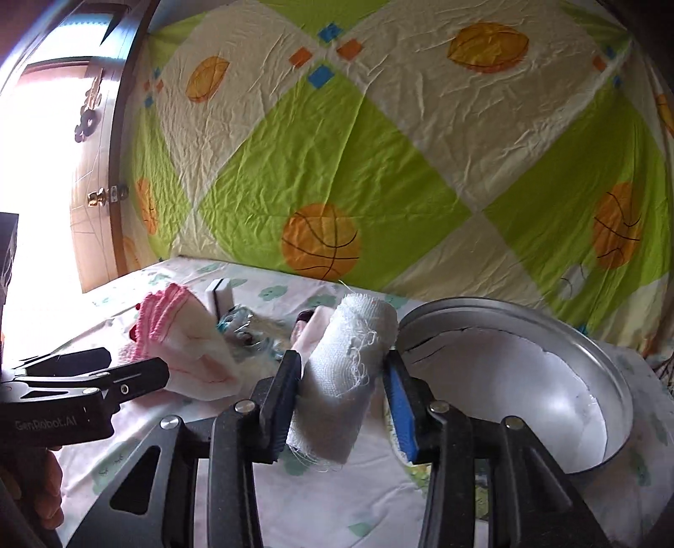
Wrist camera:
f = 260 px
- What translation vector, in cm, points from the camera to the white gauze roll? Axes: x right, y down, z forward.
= [-0.2, 4.1, 10.3]
